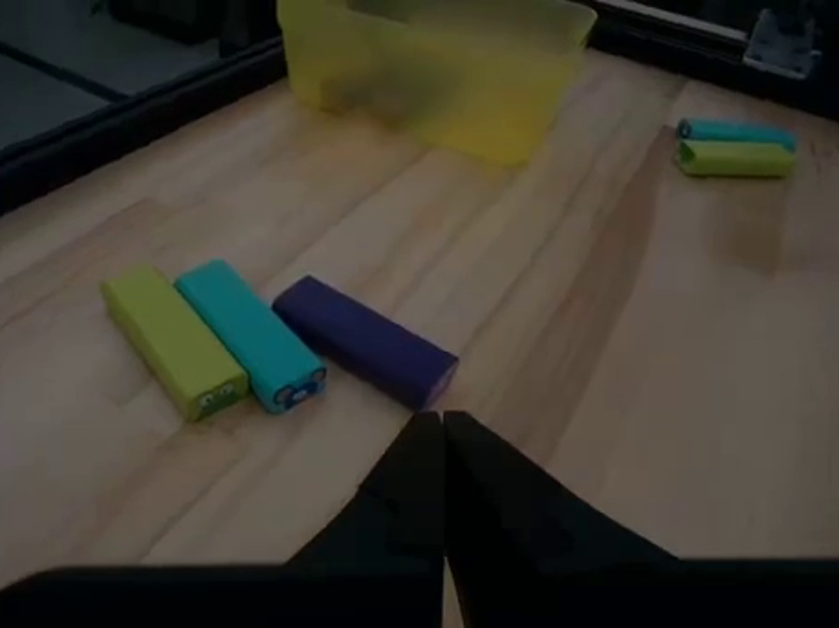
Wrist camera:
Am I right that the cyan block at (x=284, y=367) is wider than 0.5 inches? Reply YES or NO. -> YES
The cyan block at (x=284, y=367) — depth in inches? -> 8.6 inches
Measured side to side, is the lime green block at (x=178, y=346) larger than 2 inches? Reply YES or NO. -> NO
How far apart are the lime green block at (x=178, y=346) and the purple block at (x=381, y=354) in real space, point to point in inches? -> 3.0 inches
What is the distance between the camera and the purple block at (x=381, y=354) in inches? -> 9.0 inches
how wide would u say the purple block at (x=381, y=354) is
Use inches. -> 1.0 inches
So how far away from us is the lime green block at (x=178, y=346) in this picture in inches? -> 8.7 inches
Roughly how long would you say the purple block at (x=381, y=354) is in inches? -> 3.0 inches
